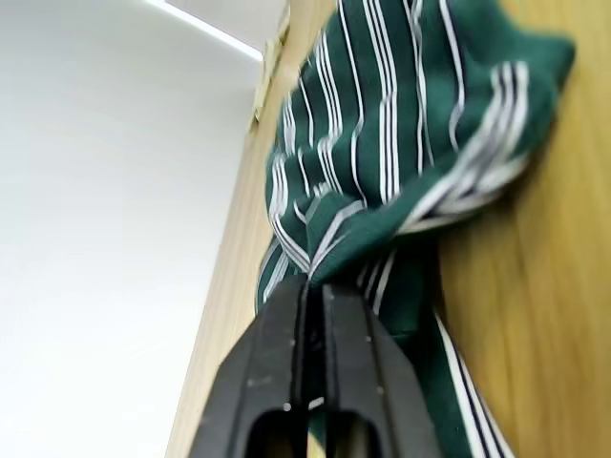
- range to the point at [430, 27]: 4.1 inches
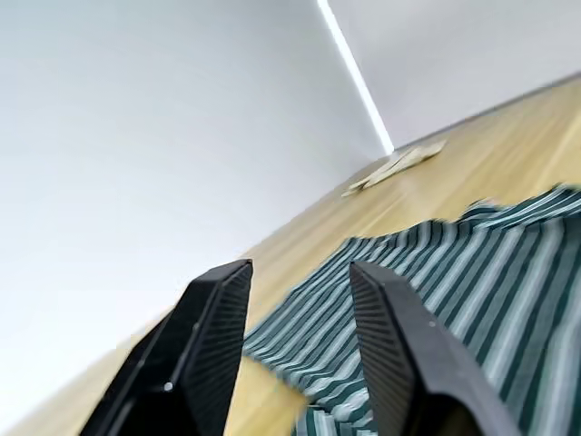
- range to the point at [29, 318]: 19.2 inches
